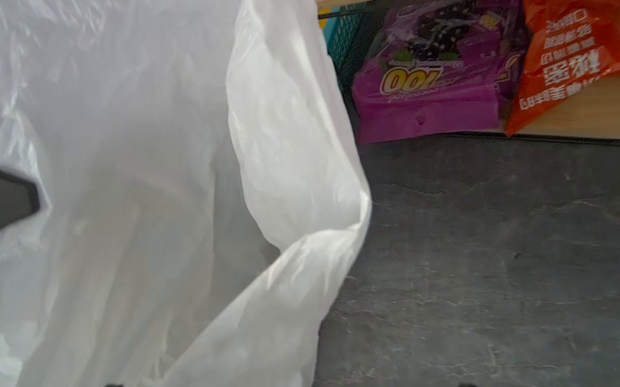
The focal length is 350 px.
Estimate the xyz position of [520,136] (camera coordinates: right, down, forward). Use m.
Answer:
(0.193, -0.048, 0.340)

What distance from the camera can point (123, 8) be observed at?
16.5cm

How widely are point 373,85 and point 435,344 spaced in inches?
8.89

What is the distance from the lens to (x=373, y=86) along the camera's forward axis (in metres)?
0.347

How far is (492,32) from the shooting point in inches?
12.61

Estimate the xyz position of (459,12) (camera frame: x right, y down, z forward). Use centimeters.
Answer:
(13.8, -15.7, 34.1)

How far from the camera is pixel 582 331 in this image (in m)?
0.262

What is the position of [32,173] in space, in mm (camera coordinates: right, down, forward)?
(-136, -9, 165)

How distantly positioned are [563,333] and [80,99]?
34.5 centimetres

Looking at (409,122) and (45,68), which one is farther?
(409,122)

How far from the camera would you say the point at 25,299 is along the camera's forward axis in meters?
0.177

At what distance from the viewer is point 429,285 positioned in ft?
1.061

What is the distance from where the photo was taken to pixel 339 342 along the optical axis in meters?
0.339

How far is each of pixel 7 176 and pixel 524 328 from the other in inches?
13.65

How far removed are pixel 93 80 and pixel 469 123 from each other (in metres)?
0.273

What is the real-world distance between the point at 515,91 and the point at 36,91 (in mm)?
334

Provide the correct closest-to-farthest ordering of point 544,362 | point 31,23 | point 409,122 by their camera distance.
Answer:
1. point 31,23
2. point 544,362
3. point 409,122

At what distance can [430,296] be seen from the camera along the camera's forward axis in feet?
1.046

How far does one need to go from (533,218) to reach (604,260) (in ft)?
0.174

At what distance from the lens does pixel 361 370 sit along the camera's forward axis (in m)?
0.318

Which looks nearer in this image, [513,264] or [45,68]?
[45,68]

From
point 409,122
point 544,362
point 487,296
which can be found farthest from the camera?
point 409,122

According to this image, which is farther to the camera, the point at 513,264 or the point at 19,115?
the point at 513,264
